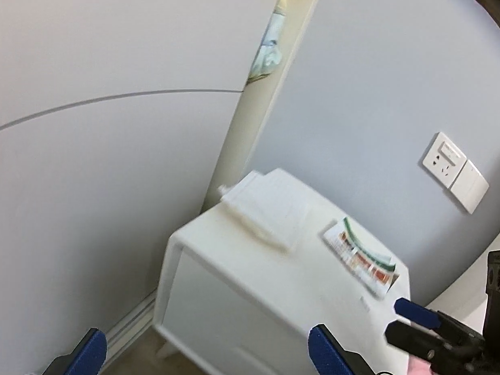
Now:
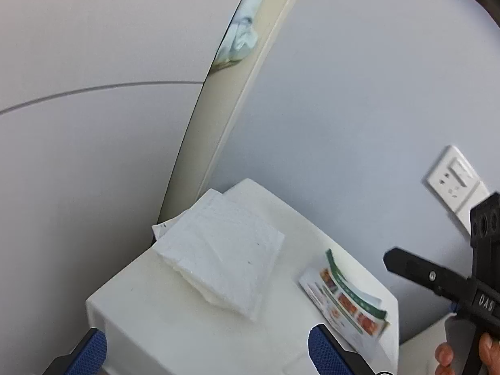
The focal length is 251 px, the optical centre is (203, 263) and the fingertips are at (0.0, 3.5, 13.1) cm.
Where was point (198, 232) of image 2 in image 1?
[249, 195]
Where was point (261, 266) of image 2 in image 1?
[295, 221]
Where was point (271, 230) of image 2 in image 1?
[299, 200]
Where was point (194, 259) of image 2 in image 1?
[249, 209]
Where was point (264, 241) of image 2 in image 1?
[295, 206]
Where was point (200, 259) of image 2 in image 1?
[253, 210]
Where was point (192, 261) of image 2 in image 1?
[248, 210]
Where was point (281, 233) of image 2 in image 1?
[307, 204]
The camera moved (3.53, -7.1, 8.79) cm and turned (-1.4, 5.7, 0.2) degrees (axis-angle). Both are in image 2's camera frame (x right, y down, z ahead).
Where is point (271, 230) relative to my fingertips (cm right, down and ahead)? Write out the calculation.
Same point in image 1: (299, 200)
Lens distortion: too large to triangulate
Depth ≈ 30.0 cm
Right of the camera ≈ 8.4 cm
Down from the camera ≈ -4.0 cm
Offset = (right, down, depth) - fingertips = (8.4, -4.0, 30.0) - (0.0, 3.5, 13.1) = (8.4, -7.5, 16.9) cm
Between the fingers? no
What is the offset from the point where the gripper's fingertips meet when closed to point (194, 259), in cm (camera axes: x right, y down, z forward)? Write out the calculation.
Same point in image 1: (249, 209)
Lens distortion: small
Without the rotation = (249, 209) rotated by (1.4, -5.7, -0.2) degrees = (224, 203)
Parallax in y = 203 - 259 = -56 px
Pixels from centre = 203 - 263 = -60 px
Depth = (focal length · move down - pixels from centre · move ahead) / parallax = (251 · (-7.1) - (-60) · 8.79) / (-56) = (-1782.1 - (-527.4)) / (-56) = -1254.7 / (-56) = 22.4 cm
Right of the camera = (x - centre x) · depth / focal length = (194 - 203) · 22.4 / 251 = -0.8 cm
Down from the camera = (y - centre y) · depth / focal length = (259 - 263) · 22.4 / 251 = -0.4 cm
Offset = (right, down, depth) - fingertips = (-0.8, -0.4, 22.4) - (0.0, 3.5, 13.1) = (-0.8, -3.9, 9.3) cm
Between the fingers? no
